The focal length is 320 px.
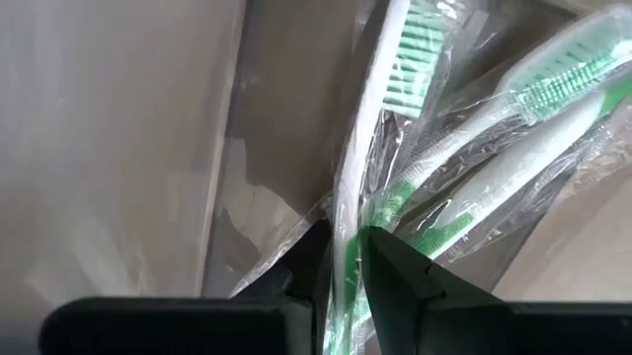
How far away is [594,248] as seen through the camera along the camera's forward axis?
131 mm

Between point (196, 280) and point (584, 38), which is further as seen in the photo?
point (196, 280)

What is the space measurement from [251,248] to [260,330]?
3.47 inches

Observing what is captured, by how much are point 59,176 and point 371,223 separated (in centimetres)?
10.3

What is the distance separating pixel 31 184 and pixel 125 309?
10.3 cm

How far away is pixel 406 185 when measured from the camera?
0.341 feet

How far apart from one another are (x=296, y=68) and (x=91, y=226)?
3.58 inches

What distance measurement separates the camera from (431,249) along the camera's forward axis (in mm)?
113

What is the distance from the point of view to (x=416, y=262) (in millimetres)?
74

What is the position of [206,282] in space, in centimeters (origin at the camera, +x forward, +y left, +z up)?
(12.7, 4.3, -4.1)

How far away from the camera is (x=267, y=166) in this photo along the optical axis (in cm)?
10.6

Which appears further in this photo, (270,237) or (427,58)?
(270,237)

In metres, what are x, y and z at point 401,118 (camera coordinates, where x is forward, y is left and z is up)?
(0.098, -0.026, 0.018)

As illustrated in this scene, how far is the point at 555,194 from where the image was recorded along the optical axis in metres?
0.115

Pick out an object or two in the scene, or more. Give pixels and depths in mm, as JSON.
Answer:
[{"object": "green toothbrush", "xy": [348, 187], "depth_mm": 99}]

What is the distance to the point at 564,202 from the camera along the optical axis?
0.386 feet

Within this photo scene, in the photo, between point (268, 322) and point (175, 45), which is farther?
point (175, 45)

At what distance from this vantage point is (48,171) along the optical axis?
10.3 centimetres
